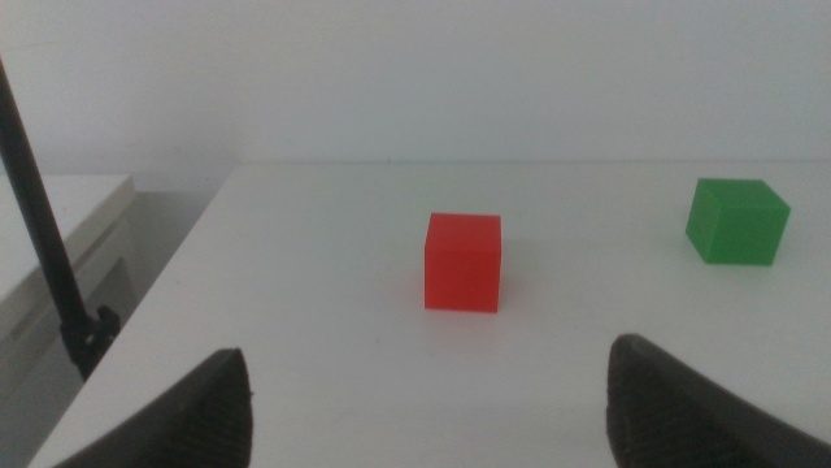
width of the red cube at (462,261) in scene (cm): 5.1
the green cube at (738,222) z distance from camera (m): 0.453
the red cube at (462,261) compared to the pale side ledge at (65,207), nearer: red cube
